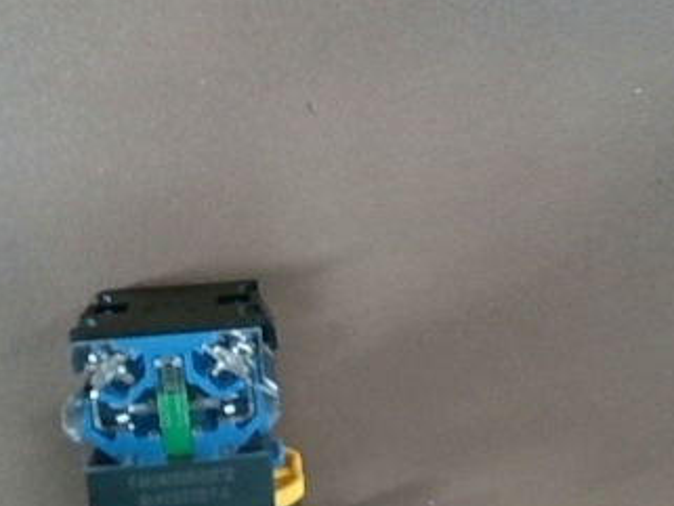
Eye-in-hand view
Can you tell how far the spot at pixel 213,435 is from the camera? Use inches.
5.6 inches.
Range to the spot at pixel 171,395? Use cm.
14.0 centimetres.
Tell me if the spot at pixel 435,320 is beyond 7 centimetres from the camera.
Yep.
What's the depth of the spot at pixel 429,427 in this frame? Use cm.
17.5 centimetres.
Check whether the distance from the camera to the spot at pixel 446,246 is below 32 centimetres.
Yep.
